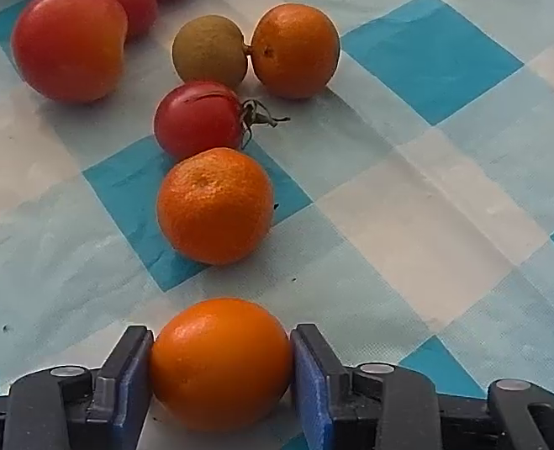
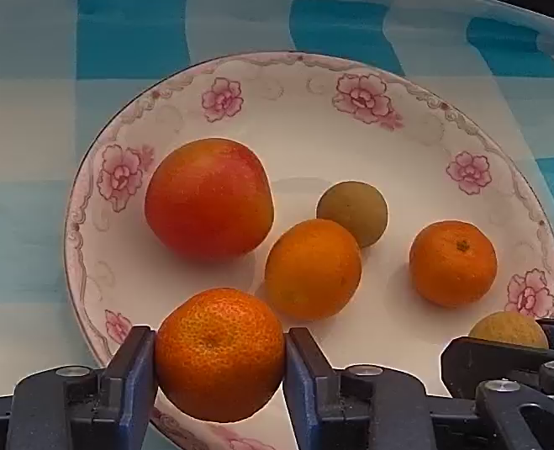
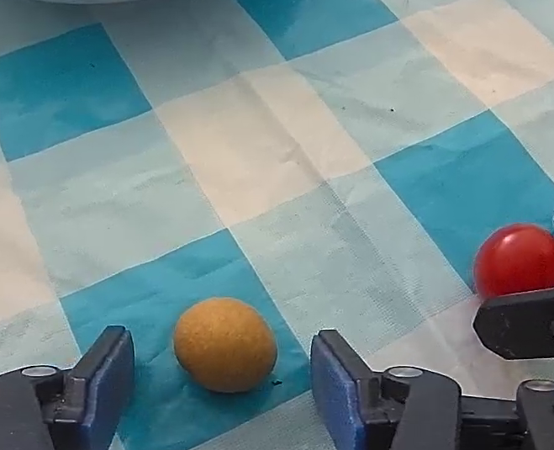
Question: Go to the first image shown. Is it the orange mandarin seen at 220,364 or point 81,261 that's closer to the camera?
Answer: the orange mandarin seen at 220,364

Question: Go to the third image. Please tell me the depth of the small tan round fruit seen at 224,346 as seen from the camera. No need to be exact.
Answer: 6 in

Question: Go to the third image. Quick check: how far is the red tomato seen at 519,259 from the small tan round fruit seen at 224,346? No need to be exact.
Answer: 3 in

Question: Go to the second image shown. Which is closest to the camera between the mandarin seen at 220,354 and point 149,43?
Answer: the mandarin seen at 220,354

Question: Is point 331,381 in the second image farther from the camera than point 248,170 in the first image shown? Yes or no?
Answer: no

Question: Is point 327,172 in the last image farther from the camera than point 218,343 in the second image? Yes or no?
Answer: yes

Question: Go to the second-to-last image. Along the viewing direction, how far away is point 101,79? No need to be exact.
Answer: 11 in

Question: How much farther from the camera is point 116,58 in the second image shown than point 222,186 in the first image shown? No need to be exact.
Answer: 5 in

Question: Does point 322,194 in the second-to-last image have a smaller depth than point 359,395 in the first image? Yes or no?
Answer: no

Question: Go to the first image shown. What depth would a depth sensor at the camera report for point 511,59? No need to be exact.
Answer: 9 in

